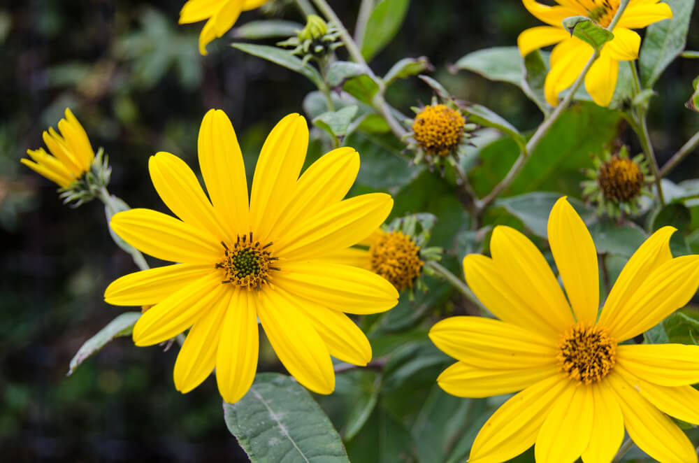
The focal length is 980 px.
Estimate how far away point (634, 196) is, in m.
0.266
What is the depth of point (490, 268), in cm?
23.5
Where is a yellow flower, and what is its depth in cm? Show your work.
Pixel: (254, 259)
Edge pixels: (222, 395), (291, 114)
Size in the image = sqrt((291 - 222)^2 + (395 - 114)^2) = 289 px
Real size: about 7.1 cm
Depth = focal length * real size / size in the image = 980 * 7.1 / 289 = 24.1 cm
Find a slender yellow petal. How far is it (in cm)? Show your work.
Pixel: (492, 343)
Edge pixels: (429, 333), (555, 354)
Size in the image = sqrt((555 - 429)^2 + (354 - 333)^2) = 128 px
Real size: about 3.1 cm
Depth = focal length * real size / size in the image = 980 * 3.1 / 128 = 23.7 cm
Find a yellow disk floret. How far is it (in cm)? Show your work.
Pixel: (396, 259)
Edge pixels: (381, 236), (412, 283)
Size in the image = sqrt((412 - 381)^2 + (283 - 236)^2) = 56 px
Real size: about 1.5 cm
Depth = focal length * real size / size in the image = 980 * 1.5 / 56 = 26.2 cm
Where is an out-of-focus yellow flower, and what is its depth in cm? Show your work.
Pixel: (63, 153)
Edge pixels: (47, 177), (81, 125)
Size in the image = sqrt((81 - 47)^2 + (177 - 125)^2) = 62 px
Real size: about 1.7 cm
Depth = focal length * real size / size in the image = 980 * 1.7 / 62 = 26.9 cm
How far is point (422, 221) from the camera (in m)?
0.269
